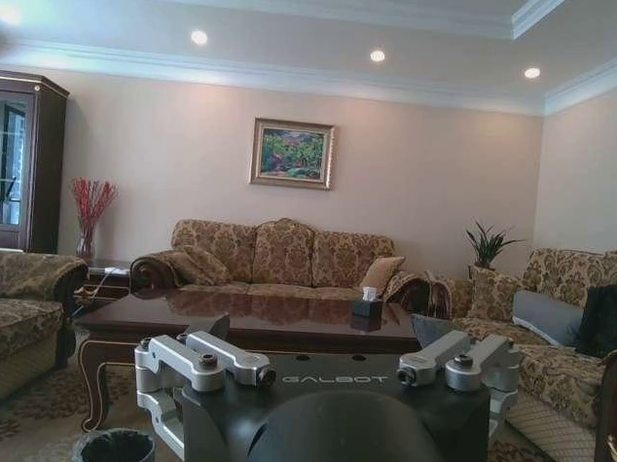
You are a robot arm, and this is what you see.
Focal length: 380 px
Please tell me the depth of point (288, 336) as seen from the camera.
Close to 1.66 m.
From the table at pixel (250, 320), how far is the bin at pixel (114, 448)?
Just about 0.76 m.
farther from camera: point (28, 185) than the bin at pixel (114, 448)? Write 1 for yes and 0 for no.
1
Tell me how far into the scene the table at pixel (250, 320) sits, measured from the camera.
That's 1.81 m.
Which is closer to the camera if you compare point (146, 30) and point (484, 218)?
It's point (146, 30).
